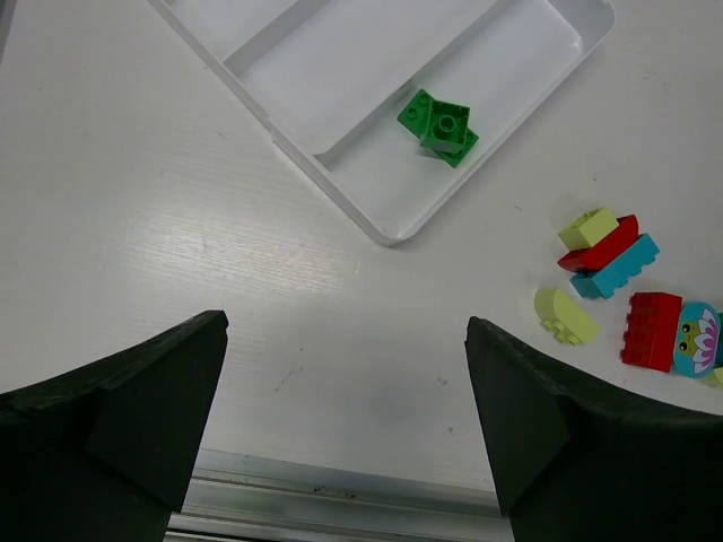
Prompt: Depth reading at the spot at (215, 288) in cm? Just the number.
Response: 34.8

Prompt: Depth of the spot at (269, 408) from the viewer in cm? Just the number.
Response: 34.8

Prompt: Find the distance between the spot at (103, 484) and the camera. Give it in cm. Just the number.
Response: 8.2

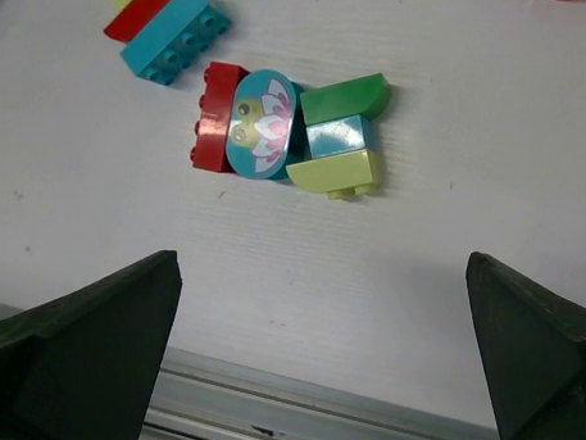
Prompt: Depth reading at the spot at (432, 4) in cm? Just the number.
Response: 28.2

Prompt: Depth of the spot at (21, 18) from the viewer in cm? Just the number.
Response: 37.6

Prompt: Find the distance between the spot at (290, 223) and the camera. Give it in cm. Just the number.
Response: 31.9

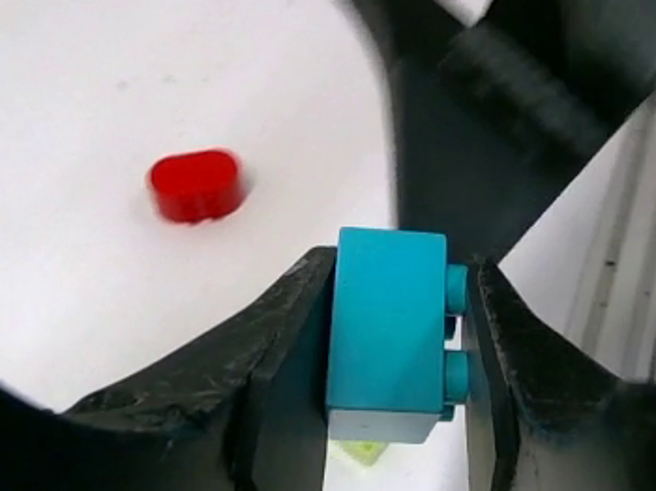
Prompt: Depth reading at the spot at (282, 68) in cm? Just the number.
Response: 63.6

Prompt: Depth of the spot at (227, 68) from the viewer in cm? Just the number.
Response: 63.6

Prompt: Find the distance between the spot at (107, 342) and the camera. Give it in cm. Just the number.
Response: 48.6

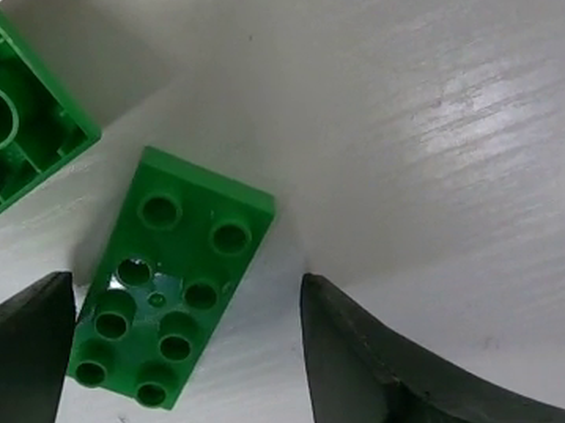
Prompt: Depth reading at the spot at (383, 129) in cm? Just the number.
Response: 13.7

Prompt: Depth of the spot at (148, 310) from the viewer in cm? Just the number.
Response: 14.1

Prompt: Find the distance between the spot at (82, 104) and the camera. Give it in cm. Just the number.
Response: 12.9

